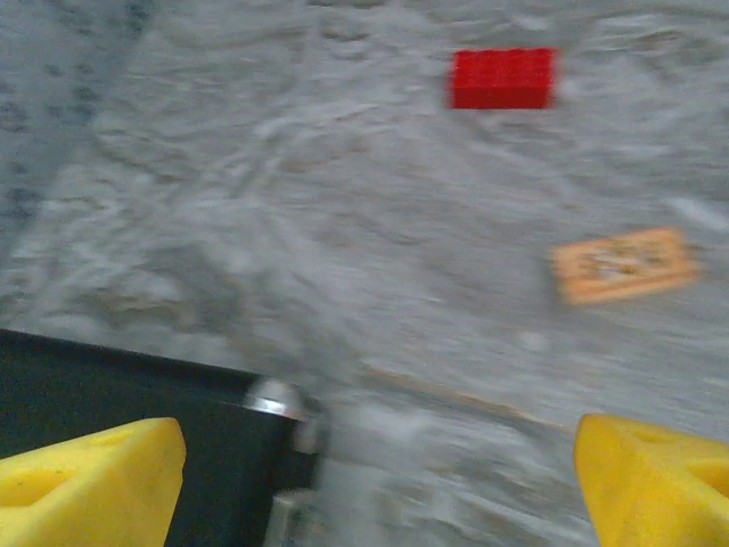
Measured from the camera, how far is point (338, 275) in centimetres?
26.4

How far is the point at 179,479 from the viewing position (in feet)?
0.30

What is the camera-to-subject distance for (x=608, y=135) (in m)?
0.27

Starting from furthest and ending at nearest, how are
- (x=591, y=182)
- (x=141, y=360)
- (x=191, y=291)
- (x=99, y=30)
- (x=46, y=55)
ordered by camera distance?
(x=99, y=30) → (x=46, y=55) → (x=191, y=291) → (x=591, y=182) → (x=141, y=360)

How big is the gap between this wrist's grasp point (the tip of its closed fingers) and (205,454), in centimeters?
9.6

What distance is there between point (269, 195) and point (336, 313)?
0.10m

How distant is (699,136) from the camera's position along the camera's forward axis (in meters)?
0.26

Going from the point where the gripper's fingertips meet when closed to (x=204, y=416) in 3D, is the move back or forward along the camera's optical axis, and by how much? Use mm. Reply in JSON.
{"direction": "forward", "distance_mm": 74}

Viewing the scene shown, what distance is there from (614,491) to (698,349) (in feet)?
0.56

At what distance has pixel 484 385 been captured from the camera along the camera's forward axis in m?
0.22

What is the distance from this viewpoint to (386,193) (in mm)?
281

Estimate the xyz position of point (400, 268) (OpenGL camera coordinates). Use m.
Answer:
(0.017, 0.003, -0.257)

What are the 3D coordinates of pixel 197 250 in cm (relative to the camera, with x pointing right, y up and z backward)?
(-11.3, 1.6, -29.2)

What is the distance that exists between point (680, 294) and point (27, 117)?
487mm

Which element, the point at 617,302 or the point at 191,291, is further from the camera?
the point at 191,291

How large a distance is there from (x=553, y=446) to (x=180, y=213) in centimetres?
26.8

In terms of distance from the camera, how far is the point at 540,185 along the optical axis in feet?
0.86

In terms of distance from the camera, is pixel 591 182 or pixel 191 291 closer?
pixel 591 182

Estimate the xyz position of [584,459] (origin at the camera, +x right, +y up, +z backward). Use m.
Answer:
(0.043, -0.037, -0.089)

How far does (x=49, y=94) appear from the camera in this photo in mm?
387

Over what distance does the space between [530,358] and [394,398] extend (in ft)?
0.23

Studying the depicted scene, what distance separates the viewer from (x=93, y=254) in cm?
30.7

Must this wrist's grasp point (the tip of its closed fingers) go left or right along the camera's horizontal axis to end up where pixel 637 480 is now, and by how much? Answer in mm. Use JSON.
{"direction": "right", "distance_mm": 42}

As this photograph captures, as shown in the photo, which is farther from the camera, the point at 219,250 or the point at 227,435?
the point at 219,250

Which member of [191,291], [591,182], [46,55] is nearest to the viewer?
[591,182]

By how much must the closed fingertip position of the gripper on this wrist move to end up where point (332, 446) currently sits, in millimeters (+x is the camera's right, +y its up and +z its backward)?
(-20, -51, -131)

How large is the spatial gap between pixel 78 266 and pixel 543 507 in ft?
1.05
